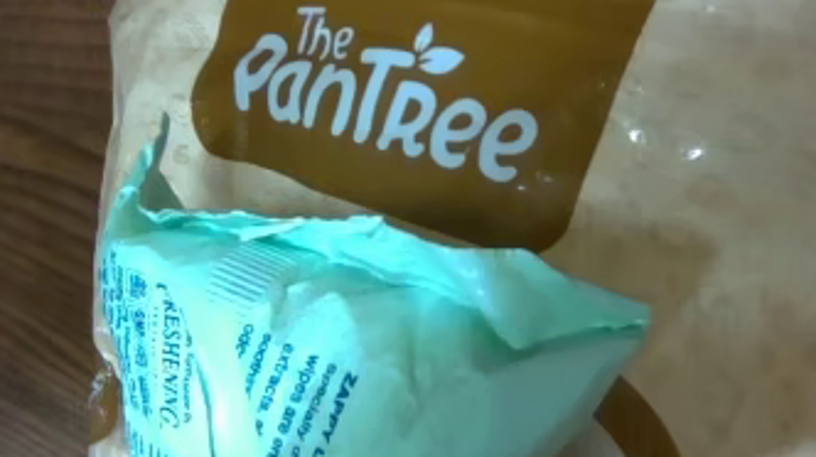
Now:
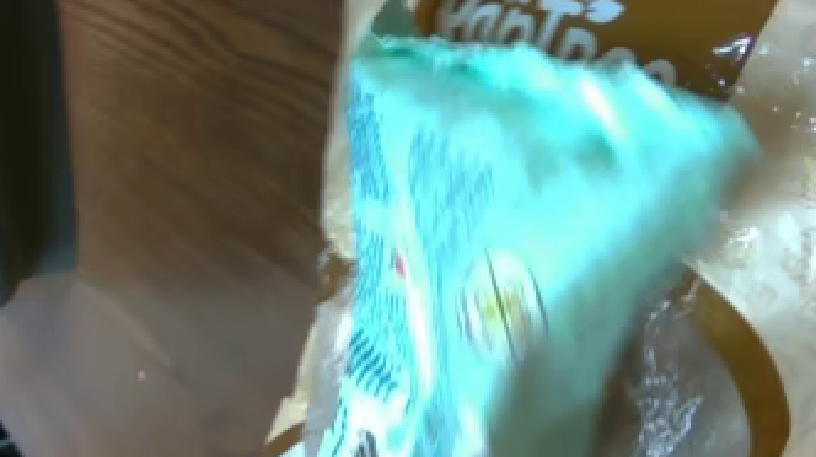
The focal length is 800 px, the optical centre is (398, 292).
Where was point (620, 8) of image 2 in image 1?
[459, 56]
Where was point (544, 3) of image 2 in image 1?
[366, 56]
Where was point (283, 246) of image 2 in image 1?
[33, 386]
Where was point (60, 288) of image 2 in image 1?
out of view
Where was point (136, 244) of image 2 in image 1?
out of view
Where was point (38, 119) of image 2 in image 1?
out of view
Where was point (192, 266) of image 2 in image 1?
out of view
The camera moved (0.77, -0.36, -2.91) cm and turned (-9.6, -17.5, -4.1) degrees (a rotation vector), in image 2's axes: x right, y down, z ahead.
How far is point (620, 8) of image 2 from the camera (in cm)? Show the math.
Match in image 1: (459, 56)
Lens distortion: small
Corrected for the turn = (459, 56) rotated by (9.6, 17.5, 4.1) degrees = (759, -111)
Disparity in x = 759 − 620 = 139 px
Pixels from centre = 759 − 398 = 361 px
Depth = (focal length × move right − pixels from centre × move ahead) ÷ disparity = (800 × 0.77 − 361 × (-2.91)) ÷ 139 = (616 − (-1050.51)) ÷ 139 = 1666.51 ÷ 139 = 12.0 cm
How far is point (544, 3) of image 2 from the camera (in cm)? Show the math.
Match in image 1: (366, 56)
Lens distortion: small
Corrected for the turn = (366, 56) rotated by (9.6, 17.5, 4.1) degrees = (647, -105)
Disparity in y = -105 − 3 = -108 px
Pixels from centre = -105 − 292 = -397 px
Depth = (focal length × move down − pixels from centre × move ahead) ÷ disparity = (800 × (-0.36) − (-397) × (-2.91)) ÷ (-108) = (-288 − 1155.27) ÷ (-108) = -1443.27 ÷ (-108) = 13.4 cm
